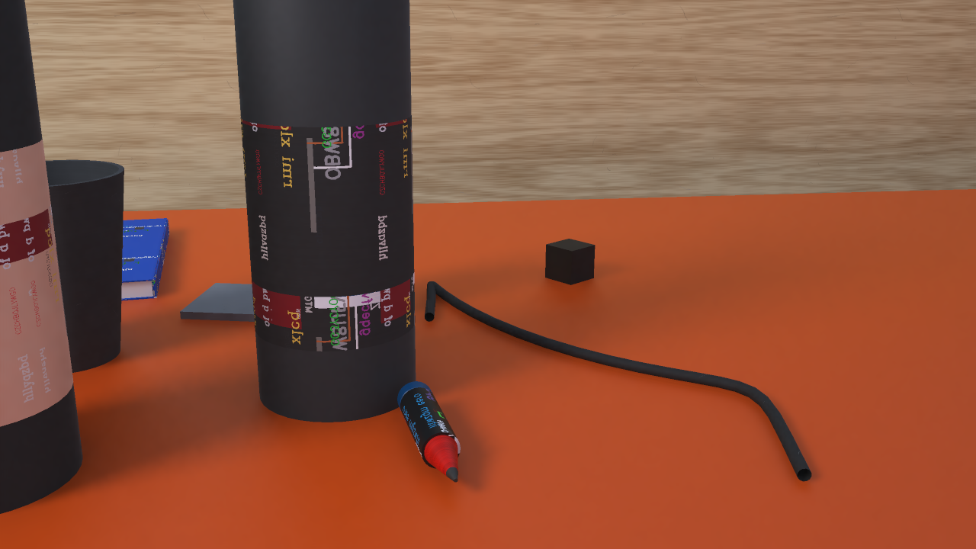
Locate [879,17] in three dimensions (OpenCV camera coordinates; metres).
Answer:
(0.487, -0.320, 1.195)

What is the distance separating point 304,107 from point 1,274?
0.497ft

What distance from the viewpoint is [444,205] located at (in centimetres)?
100.7

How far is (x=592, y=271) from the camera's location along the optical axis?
75.7 cm

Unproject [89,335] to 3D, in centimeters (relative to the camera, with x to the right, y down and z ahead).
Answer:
(-23.5, 3.6, 56.7)

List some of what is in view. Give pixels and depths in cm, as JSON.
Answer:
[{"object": "marker", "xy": [430, 428], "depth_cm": 45.8}]

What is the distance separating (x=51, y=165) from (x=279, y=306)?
213mm

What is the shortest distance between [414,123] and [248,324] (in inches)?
21.47

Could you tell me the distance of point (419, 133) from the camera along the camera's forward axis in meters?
1.152

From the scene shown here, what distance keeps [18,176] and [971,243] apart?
78.9 centimetres

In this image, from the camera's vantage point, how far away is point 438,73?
3.724 ft

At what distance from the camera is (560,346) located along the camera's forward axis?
1.970 feet

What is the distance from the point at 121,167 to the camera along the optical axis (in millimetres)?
580

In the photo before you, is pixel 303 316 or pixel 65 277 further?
pixel 65 277

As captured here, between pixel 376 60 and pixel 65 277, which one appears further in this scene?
pixel 65 277

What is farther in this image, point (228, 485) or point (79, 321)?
point (79, 321)

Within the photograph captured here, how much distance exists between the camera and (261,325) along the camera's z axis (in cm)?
50.9

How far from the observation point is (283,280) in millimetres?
488
